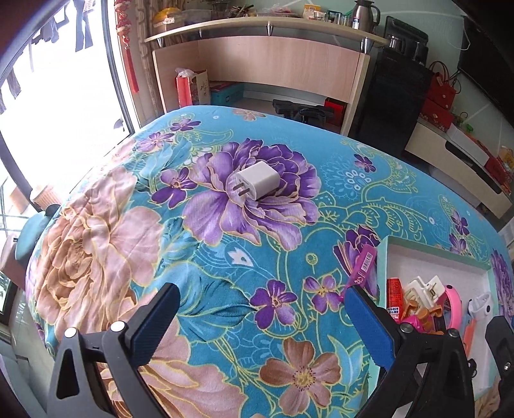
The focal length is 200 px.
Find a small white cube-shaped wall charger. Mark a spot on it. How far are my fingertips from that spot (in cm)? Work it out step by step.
Where the fingertips would meet: pixel (260, 278), depth ≈ 13.1 cm
Small white cube-shaped wall charger: pixel (257, 179), depth ≈ 24.3 cm
Forward = object depth - fingertip depth = 24.3 - 13.1 = 11.2 cm
Right of the fingertips ≈ -0.4 cm
Down from the fingertips ≈ -9.4 cm
Total distance = sqrt(forward^2 + right^2 + down^2) = sqrt(11.2^2 + (-0.4)^2 + (-9.4)^2) = 14.6 cm
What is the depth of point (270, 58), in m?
0.987
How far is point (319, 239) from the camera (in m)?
0.223
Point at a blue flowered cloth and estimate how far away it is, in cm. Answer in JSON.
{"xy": [261, 335], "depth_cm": 16.0}
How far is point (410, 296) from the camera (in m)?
0.161
